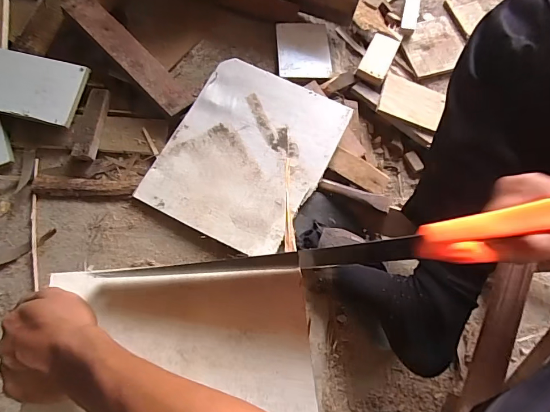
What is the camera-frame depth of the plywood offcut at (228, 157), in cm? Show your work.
Edge pixels: (285, 79), (201, 234)
Actual size parallel to the image plane ≈ 30.4 cm
Size in the image = sqrt((285 - 201)^2 + (234 - 79)^2) = 176 px
Focal length ≈ 370 px
Depth = focal length * actual size / size in the image = 370 * 30.4 / 176 = 63.9 cm
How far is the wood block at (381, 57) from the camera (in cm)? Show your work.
Edge pixels: (388, 35), (368, 80)
Actual size parallel to the image plane ≈ 9.9 cm
Size in the image = sqrt((388 - 368)^2 + (80 - 35)^2) = 49 px
Depth = focal length * actual size / size in the image = 370 * 9.9 / 49 = 74.8 cm
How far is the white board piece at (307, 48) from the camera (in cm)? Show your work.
Edge pixels: (303, 22), (303, 79)
Actual size parallel to the image plane ≈ 11.4 cm
Size in the image = 79 - 22 = 57 px
Depth = focal length * actual size / size in the image = 370 * 11.4 / 57 = 74.0 cm
